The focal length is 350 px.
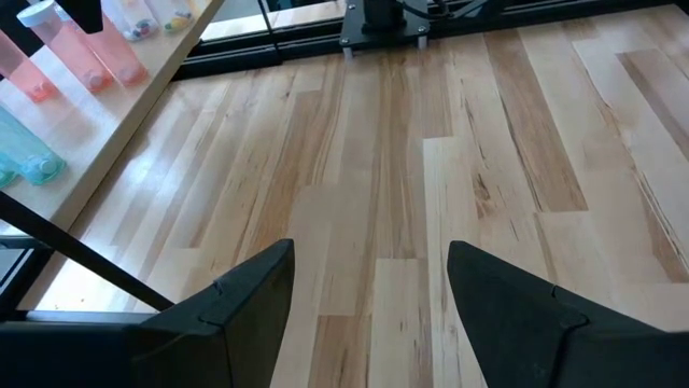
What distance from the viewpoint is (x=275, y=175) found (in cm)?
38.6

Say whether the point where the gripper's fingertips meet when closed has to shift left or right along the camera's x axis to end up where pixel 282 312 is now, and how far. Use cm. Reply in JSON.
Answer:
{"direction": "left", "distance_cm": 2.7}

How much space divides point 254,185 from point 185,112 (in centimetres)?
21.6

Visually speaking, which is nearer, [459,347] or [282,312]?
[282,312]

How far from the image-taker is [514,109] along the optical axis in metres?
0.372

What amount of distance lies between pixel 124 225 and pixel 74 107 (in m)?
0.160

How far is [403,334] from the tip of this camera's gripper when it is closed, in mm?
169

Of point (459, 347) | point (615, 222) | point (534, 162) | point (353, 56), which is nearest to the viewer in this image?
point (459, 347)

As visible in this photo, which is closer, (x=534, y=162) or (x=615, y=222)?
(x=615, y=222)

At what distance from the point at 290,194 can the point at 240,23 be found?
1.415 feet

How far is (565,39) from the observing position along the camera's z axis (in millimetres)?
428

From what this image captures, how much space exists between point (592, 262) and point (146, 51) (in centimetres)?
40.6

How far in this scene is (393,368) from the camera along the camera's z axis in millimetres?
242

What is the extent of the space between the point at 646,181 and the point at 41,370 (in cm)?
37.9

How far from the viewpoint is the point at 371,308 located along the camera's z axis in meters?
0.271

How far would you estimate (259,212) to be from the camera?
14.04 inches

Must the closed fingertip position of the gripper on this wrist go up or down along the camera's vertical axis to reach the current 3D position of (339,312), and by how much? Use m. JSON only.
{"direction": "down", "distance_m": 0.071}

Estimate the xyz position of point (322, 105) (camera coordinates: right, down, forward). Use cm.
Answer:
(-3.1, -11.8, 44.9)

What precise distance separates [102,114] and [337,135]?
0.228m

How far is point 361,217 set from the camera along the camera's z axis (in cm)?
32.7

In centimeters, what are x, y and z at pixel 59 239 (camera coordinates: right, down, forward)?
(-16.0, 2.4, 19.2)

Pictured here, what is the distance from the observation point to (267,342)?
0.257 ft

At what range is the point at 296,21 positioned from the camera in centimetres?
59.6

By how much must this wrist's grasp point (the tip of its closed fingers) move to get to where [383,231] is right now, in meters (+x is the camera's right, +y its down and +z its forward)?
(0.023, 0.011, 0.202)

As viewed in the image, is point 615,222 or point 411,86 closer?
point 615,222

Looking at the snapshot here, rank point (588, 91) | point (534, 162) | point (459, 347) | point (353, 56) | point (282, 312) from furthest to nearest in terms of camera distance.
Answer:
point (353, 56) > point (588, 91) > point (534, 162) > point (459, 347) > point (282, 312)

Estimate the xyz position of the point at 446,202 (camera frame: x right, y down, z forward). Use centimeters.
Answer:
(9.1, 0.5, 31.8)
